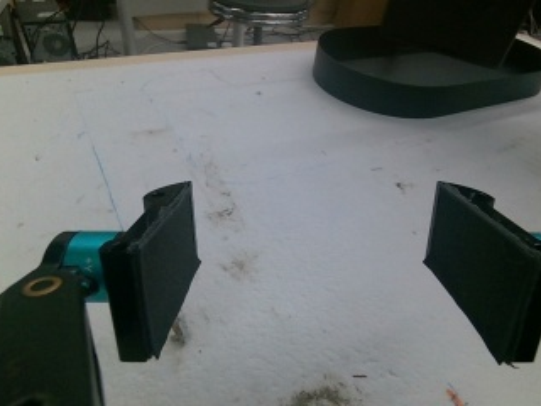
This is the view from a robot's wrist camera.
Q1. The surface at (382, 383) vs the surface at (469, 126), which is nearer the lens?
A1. surface at (382, 383)

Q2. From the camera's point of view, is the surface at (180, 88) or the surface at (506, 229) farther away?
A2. surface at (180, 88)

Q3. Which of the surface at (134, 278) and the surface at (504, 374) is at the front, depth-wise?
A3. surface at (134, 278)

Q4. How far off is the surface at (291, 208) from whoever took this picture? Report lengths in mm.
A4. 215

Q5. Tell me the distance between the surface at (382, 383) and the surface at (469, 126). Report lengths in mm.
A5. 270

